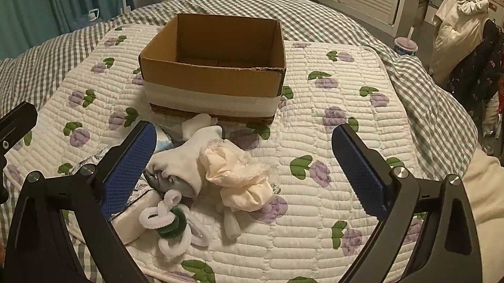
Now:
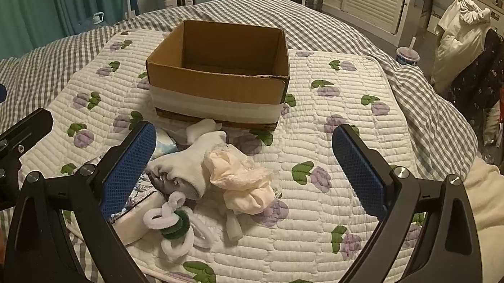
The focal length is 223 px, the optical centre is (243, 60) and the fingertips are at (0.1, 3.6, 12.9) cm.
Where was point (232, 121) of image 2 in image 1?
[229, 115]
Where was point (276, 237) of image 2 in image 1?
[276, 234]
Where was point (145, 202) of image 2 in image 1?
[140, 201]
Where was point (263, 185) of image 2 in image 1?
[261, 181]
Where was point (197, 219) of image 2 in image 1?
[194, 217]
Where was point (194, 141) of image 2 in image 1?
[189, 137]
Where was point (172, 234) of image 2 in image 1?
[169, 233]
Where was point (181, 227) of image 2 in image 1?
[177, 226]
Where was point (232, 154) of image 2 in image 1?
[228, 150]
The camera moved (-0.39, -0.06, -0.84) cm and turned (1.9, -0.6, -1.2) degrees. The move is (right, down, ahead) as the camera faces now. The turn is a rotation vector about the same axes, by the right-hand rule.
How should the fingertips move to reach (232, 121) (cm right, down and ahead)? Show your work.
In image 1: (229, 115)
Lens distortion: small
With the camera's turn undone = (229, 115) rotated by (-1.9, 0.6, 1.2) degrees = (230, 123)
Parallax in x = 230 − 232 = -2 px, too small to triangulate
Depth by eye ≈ 34.6 cm
Right of the camera ≈ -1.8 cm
Down from the camera ≈ 9.8 cm
Offset = (right, down, depth) − fingertips = (-1.8, 9.8, 34.6) − (0.1, 3.6, 12.9) = (-1.9, 6.2, 21.7) cm
Between the fingers? no
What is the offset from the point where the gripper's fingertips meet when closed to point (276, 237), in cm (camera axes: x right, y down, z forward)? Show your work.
In image 1: (276, 234)
Lens distortion: too large to triangulate
Depth by eye ≈ 20.0 cm
Right of the camera ≈ 3.9 cm
Down from the camera ≈ 21.1 cm
Offset = (right, down, depth) − fingertips = (3.9, 21.1, 20.0) − (0.1, 3.6, 12.9) = (3.8, 17.5, 7.1) cm
Between the fingers? no
